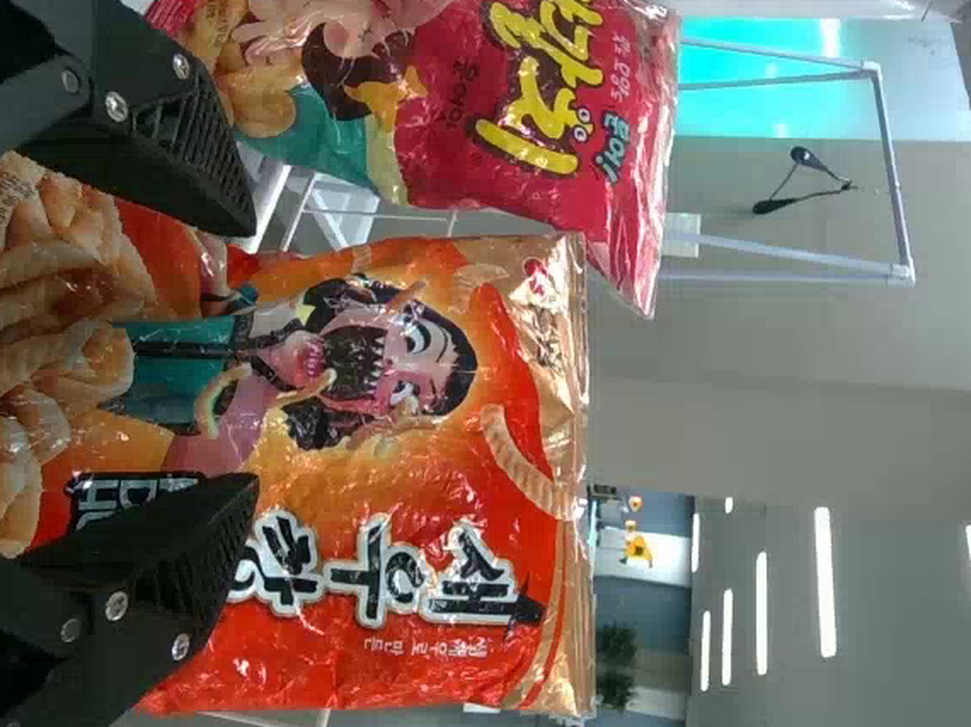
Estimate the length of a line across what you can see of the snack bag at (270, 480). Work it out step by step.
Physical size ≈ 15.5 cm
Endpoints: (45, 484), (582, 475)
Apparent size = √((582 − 45)² + (484 − 475)²) = 537 px
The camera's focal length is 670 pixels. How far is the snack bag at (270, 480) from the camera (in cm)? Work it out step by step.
Depth = focal length × physical size ÷ apparent size = 670 × 15.5 ÷ 537 = 19.3 cm
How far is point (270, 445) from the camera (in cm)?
19.6
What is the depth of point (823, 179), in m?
1.55
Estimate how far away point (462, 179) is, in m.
0.26
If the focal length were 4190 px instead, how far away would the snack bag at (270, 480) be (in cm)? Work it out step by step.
Depth = focal length × physical size ÷ apparent size = 4190 × 15.5 ÷ 537 = 120.9 cm
